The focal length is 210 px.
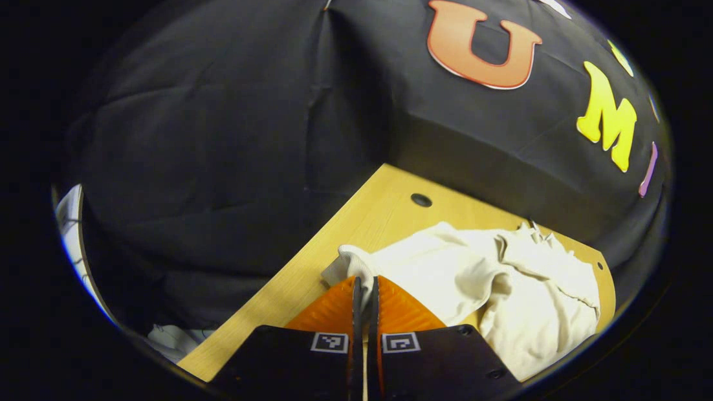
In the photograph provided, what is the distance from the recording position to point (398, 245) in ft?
0.933

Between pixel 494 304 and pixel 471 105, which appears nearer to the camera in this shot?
pixel 494 304

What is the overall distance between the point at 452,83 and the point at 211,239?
29.68 inches

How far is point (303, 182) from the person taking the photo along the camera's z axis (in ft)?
1.838

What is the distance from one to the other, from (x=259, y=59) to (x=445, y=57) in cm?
41.5

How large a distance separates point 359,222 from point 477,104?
0.394 meters

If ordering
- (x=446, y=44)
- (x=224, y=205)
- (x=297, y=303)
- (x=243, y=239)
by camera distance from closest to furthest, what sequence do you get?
(x=297, y=303), (x=446, y=44), (x=224, y=205), (x=243, y=239)

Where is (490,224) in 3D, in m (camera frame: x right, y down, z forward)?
(0.316, 0.069, 0.415)

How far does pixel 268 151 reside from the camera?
450 mm

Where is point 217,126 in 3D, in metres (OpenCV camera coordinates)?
(-0.300, -0.172, 0.340)

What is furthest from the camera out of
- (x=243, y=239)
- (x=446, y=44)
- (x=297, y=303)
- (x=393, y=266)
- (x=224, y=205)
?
(x=243, y=239)

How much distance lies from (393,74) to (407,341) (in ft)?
1.697

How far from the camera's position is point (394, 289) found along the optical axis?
0.397 ft

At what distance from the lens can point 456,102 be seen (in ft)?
1.254

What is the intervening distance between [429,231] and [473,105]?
340mm

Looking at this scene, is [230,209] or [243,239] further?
[243,239]

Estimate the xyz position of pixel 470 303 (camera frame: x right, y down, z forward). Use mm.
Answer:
(138, 149, 201)

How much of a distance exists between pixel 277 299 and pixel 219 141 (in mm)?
383

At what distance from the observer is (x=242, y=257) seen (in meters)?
0.549

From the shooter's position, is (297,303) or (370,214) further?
(370,214)

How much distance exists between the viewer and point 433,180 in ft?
1.768

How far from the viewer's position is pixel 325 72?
41.1 cm

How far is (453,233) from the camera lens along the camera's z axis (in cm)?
30.8
